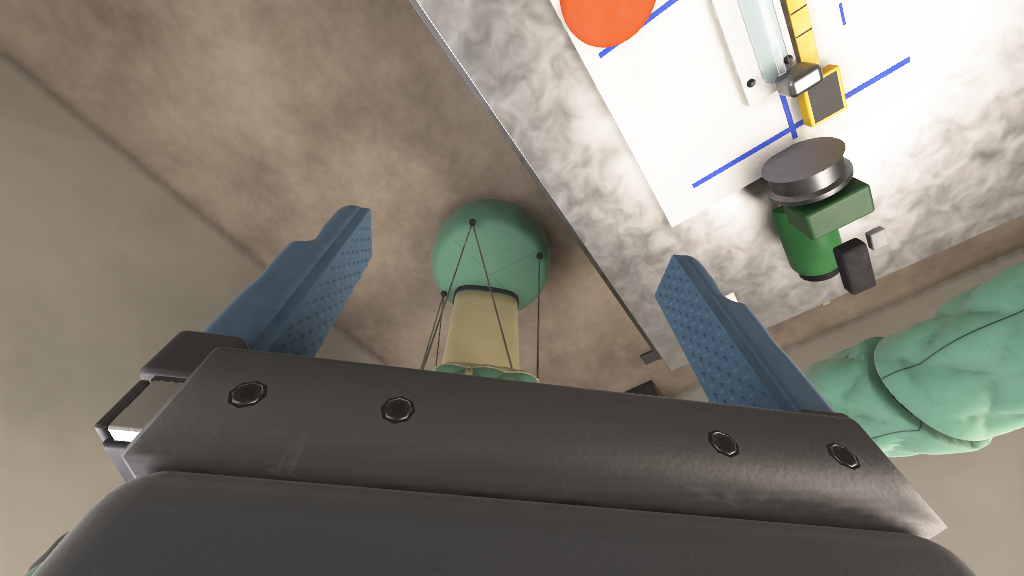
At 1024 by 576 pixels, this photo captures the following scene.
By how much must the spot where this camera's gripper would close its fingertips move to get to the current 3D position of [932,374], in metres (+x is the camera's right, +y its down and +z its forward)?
(0.297, 0.074, 0.136)

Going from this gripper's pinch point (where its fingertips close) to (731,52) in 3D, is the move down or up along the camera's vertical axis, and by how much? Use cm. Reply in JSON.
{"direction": "up", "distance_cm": 43.4}

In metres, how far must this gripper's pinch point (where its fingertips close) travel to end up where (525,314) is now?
1.985

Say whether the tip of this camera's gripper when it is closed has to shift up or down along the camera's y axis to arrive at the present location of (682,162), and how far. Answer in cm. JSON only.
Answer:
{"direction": "up", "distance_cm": 26.6}

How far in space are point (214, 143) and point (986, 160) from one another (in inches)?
94.75

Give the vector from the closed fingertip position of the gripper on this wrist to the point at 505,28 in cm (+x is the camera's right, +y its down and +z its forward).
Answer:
(-1.6, -47.9, 61.2)

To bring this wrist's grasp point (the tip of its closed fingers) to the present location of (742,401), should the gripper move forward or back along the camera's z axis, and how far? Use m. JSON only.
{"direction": "back", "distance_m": 0.049}

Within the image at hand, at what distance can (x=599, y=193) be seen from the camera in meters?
0.947

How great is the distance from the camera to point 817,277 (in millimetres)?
1031

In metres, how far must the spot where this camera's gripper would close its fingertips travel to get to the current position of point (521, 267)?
1.564

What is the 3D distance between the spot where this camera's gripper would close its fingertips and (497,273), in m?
1.579

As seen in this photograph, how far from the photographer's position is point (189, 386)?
0.056 meters

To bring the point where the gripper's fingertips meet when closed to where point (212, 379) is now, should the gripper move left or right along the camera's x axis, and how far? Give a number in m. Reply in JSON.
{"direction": "left", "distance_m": 0.047}

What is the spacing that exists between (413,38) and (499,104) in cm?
84.8

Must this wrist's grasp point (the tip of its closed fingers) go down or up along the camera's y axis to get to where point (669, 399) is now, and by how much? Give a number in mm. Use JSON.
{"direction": "down", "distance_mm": 32}

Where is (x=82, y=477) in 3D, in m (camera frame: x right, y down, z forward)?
(-1.171, 0.517, 1.100)

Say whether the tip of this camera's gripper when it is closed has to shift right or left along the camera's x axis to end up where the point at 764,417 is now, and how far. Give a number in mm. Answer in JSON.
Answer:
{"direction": "right", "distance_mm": 40}

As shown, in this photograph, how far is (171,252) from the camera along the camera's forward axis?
1.611 meters

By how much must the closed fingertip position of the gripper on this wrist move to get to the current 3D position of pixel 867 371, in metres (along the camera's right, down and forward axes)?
(0.286, 0.081, 0.177)

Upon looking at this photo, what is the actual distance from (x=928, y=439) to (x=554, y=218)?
158.8 centimetres
